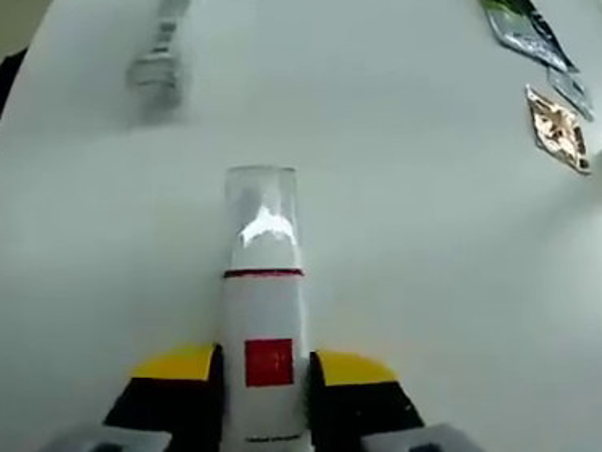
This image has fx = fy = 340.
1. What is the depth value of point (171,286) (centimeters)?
13.3 centimeters.
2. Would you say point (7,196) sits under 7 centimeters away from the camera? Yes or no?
No.
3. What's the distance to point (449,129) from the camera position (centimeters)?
That's 18.4 centimeters.
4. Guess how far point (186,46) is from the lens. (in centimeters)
It's 17.8 centimeters away.
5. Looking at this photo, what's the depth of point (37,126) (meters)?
Maybe 0.145 meters.
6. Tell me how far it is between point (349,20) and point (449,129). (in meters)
The distance is about 0.104 meters.
